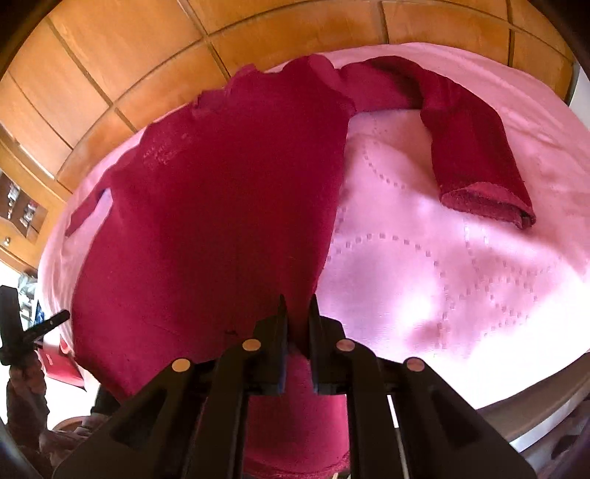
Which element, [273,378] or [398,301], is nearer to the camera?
[273,378]

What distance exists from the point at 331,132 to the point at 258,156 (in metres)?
0.075

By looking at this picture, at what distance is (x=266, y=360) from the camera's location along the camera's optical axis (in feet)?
0.253

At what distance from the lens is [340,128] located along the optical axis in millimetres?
201

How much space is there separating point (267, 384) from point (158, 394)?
3.9 cm

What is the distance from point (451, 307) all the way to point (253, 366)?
12.6 cm

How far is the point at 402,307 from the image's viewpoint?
4.98 inches

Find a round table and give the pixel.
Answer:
(535, 409)

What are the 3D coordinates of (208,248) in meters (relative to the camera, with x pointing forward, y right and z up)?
(0.181, -0.070, -0.001)

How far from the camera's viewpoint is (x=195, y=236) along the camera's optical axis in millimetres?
191

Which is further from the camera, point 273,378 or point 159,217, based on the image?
point 159,217

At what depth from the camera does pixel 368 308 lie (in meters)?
0.132

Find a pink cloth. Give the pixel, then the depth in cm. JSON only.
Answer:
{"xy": [443, 265], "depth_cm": 13.1}

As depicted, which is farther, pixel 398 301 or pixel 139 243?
pixel 139 243

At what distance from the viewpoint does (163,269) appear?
0.186 meters

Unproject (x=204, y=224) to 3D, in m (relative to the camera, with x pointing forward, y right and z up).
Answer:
(0.194, -0.079, 0.021)

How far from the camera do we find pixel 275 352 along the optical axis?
0.265ft

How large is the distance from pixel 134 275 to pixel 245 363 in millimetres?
189

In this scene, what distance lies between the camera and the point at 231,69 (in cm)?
45.7
